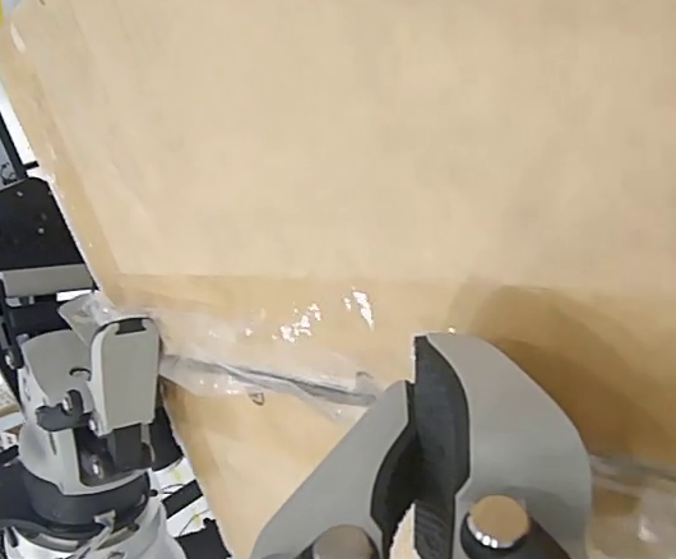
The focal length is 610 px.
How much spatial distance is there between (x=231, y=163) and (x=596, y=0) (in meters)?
0.099

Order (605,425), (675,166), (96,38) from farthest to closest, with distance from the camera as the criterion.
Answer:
(96,38)
(605,425)
(675,166)

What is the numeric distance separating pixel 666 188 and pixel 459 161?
0.116ft

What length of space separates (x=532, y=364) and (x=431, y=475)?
0.027 meters

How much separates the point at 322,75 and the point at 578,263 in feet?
0.195

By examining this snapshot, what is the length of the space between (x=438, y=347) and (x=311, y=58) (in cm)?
5.9

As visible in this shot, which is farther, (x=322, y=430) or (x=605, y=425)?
(x=322, y=430)

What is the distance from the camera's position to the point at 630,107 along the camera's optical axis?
0.251ft

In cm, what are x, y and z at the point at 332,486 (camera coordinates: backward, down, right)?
(-9.5, 3.4, -0.2)

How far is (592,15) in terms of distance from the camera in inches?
3.00

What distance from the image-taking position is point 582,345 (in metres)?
0.098

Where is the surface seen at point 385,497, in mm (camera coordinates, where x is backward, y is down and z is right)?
(-93, 35, 6)

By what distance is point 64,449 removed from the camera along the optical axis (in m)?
0.272

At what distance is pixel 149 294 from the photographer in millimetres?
226

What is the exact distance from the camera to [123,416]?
243 mm

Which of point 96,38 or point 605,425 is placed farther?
point 96,38

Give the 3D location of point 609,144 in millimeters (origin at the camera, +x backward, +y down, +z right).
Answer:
(-81, -17, 36)

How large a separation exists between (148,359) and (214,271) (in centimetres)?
7.0

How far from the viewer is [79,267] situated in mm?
315

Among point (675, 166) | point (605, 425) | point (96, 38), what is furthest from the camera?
point (96, 38)

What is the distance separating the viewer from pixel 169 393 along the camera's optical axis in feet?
0.869

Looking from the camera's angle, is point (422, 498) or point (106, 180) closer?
point (422, 498)

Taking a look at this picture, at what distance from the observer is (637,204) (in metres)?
0.081
